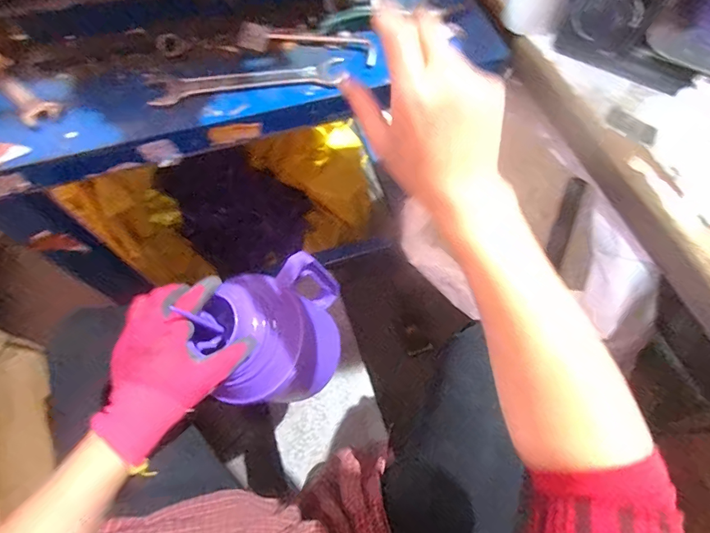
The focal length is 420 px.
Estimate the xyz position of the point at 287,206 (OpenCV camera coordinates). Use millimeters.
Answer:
(-171, -154, 1053)

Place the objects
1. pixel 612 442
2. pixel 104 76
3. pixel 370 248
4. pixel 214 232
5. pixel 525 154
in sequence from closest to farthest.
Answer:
pixel 612 442, pixel 104 76, pixel 525 154, pixel 370 248, pixel 214 232

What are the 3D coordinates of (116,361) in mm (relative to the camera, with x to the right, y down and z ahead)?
(-219, 86, 392)

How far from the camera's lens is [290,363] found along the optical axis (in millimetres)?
480

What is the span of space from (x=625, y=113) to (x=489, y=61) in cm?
16.0

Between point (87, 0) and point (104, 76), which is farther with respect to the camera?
point (104, 76)

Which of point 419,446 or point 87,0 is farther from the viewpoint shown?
point 419,446

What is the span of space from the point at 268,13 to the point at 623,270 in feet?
1.788

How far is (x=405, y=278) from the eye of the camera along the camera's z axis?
3.487 ft

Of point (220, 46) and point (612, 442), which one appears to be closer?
point (612, 442)

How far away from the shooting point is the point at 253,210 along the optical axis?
1039mm

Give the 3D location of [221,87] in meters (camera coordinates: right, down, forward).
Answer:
(-0.145, -0.196, 0.444)

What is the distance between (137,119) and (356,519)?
1.670 ft

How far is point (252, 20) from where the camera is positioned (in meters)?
0.454

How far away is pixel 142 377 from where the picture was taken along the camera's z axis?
1.278 ft

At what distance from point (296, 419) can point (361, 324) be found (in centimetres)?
35.7

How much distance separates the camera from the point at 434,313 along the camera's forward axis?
1.024 meters

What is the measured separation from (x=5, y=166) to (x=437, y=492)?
0.566 m

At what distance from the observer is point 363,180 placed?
931mm

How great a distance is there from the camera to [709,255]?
0.393m

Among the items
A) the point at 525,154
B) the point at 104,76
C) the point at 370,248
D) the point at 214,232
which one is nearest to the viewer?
the point at 104,76

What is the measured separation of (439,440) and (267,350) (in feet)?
0.749

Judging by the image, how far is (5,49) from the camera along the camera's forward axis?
0.440 metres
